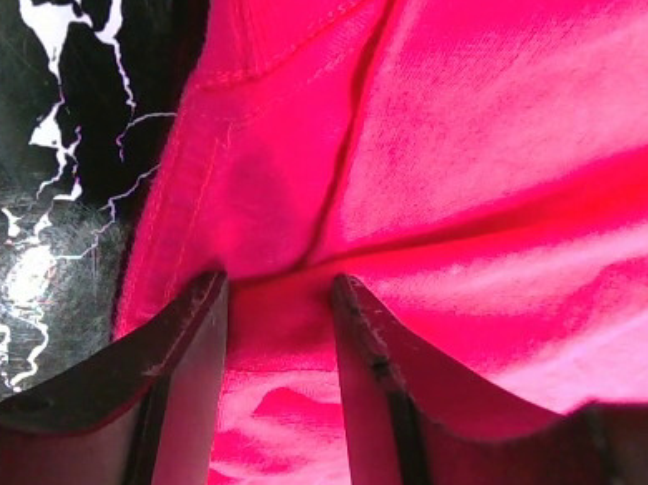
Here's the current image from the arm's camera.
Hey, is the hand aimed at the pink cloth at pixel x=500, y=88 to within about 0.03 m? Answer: Nope
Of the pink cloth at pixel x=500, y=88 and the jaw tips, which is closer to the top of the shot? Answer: The pink cloth at pixel x=500, y=88
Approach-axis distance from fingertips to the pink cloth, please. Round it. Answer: Roughly 0.02 m
